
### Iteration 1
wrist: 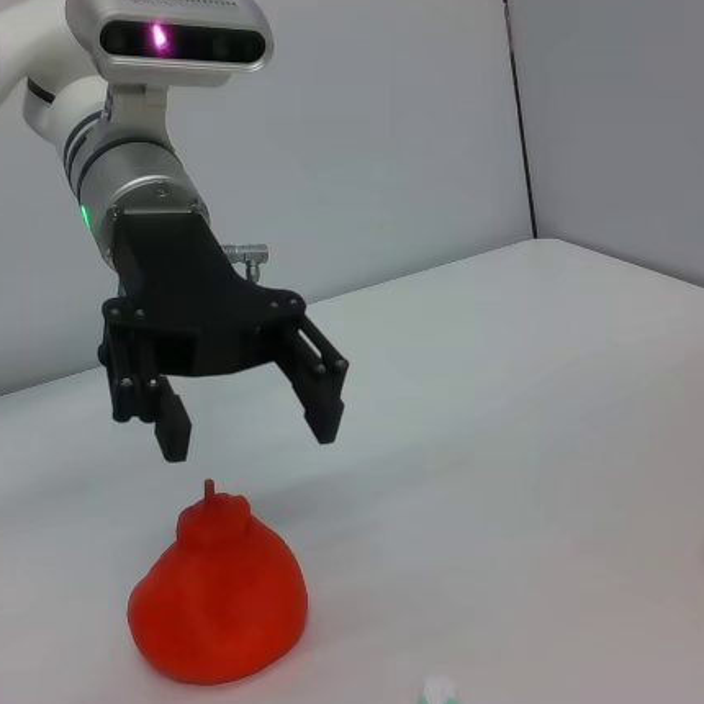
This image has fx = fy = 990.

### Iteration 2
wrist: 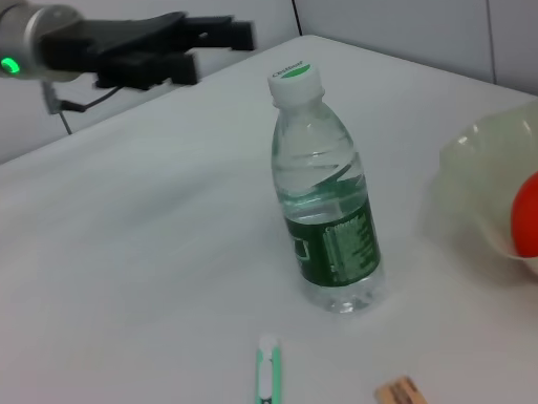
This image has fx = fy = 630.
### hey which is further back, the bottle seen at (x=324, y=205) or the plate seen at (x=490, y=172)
the plate

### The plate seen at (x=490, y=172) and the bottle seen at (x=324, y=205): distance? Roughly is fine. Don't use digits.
eighteen centimetres

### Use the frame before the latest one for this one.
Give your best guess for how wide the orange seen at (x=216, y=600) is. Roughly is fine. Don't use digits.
seven centimetres

